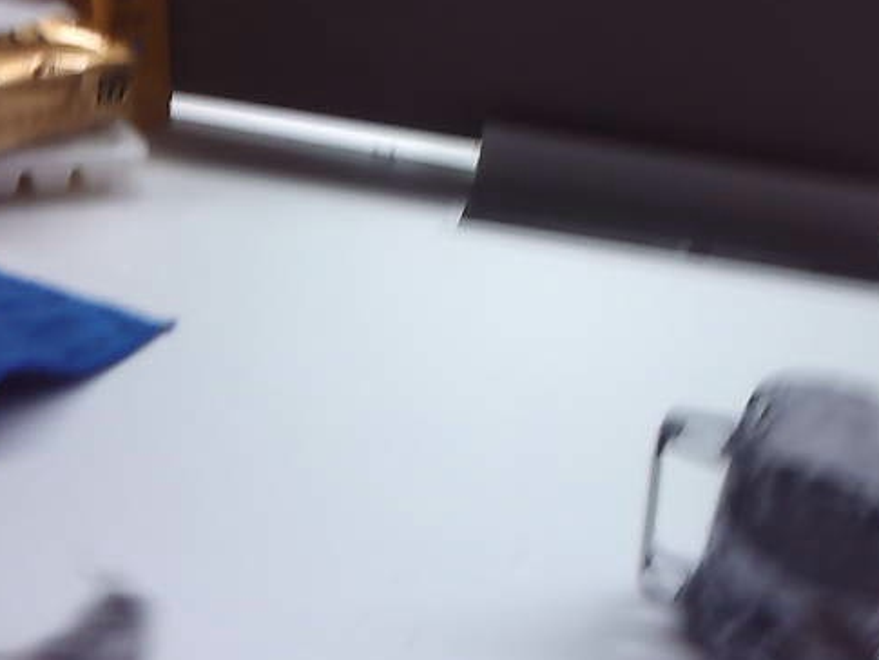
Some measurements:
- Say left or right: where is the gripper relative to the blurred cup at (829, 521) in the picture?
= left
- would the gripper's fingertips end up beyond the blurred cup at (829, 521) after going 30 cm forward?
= yes
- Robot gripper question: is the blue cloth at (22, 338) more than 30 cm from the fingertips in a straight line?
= yes
